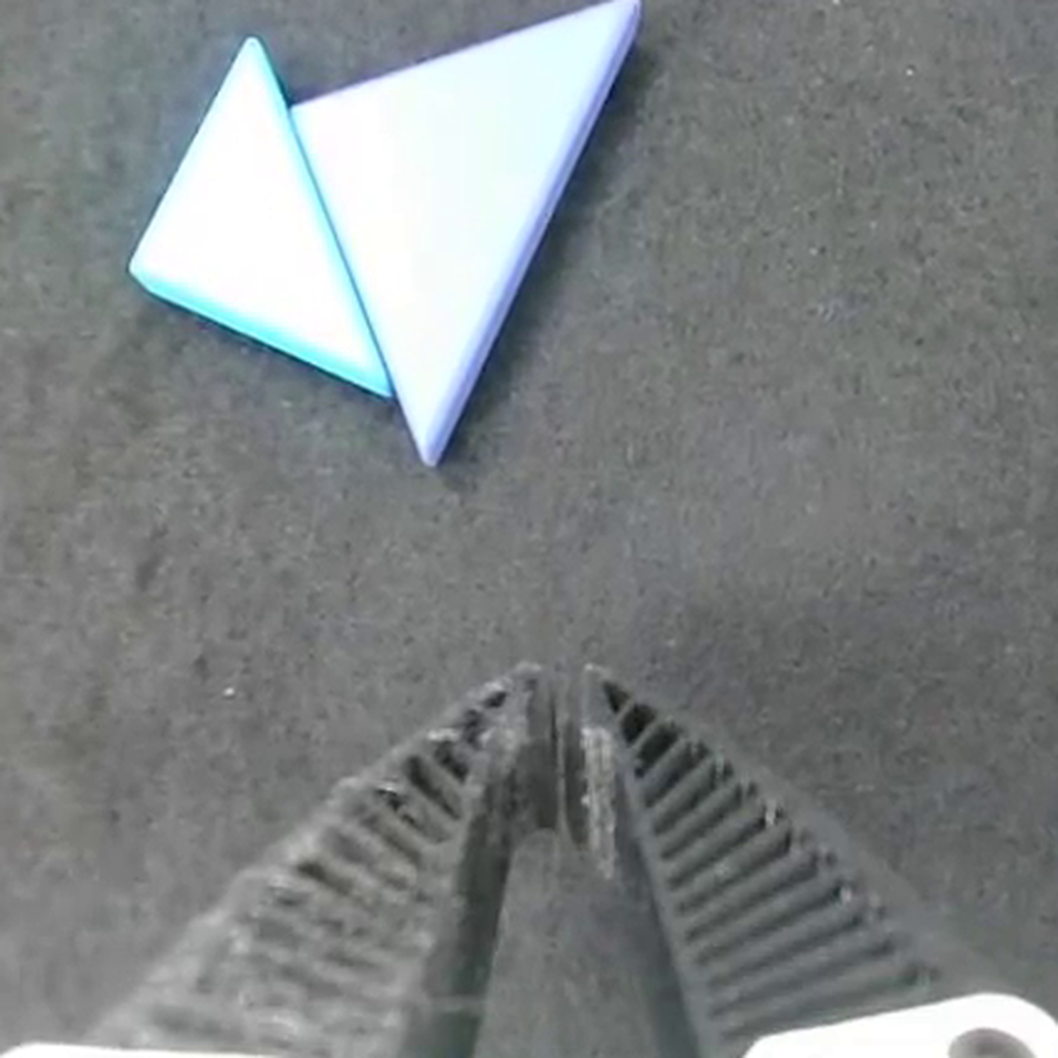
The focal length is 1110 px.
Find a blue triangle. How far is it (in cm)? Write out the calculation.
Position in the image: (253, 224)
Edges: (139, 283), (325, 214)
Apparent span = sqrt((325 - 139)^2 + (283 - 214)^2) = 198 px
Real span ≈ 2.5 cm
Depth = focal length * real span / apparent span = 1110 * 2.5 / 198 = 14.0 cm
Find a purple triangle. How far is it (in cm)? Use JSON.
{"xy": [462, 184], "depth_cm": 14.5}
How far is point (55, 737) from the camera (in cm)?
14.2
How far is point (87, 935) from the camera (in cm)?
14.0
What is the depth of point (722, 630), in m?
0.152
